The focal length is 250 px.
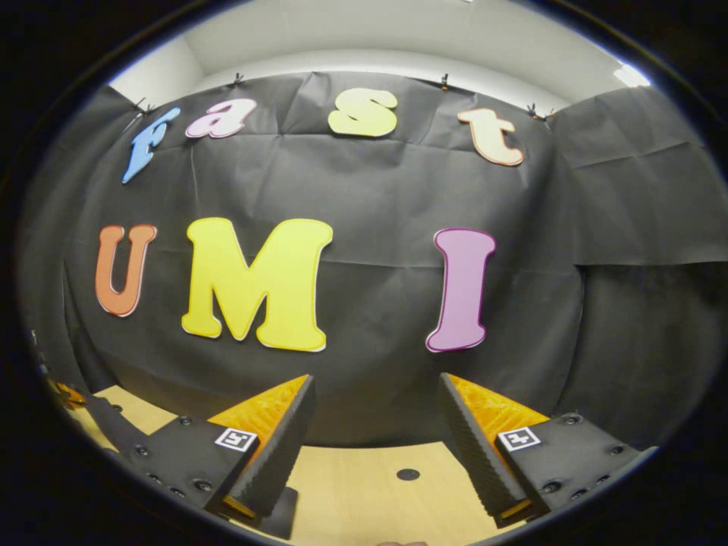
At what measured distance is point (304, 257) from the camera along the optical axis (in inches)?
19.43

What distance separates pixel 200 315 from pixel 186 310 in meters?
0.051

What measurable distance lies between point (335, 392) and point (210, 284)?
38.2 cm

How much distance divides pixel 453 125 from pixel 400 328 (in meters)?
0.689

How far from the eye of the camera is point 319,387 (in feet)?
1.518

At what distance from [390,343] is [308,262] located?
25.7 centimetres

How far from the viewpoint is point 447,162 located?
0.568m

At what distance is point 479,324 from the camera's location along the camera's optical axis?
518 mm

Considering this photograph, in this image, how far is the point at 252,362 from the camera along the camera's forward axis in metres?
0.456

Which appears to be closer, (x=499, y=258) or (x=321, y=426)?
(x=321, y=426)

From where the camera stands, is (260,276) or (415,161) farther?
(415,161)

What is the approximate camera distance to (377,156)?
552mm

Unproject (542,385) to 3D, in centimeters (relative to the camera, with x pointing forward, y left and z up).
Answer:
(51.9, -54.2, -39.0)

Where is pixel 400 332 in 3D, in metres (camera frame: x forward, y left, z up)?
(0.494, -0.077, -0.142)

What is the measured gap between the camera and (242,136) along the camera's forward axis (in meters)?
0.516

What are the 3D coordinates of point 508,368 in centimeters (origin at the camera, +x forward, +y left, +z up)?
(53.2, -39.1, -29.7)

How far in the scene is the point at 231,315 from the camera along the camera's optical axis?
1.511 feet

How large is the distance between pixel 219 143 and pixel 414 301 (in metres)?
0.703

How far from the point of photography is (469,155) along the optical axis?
0.572 metres

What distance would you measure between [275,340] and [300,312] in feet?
0.285
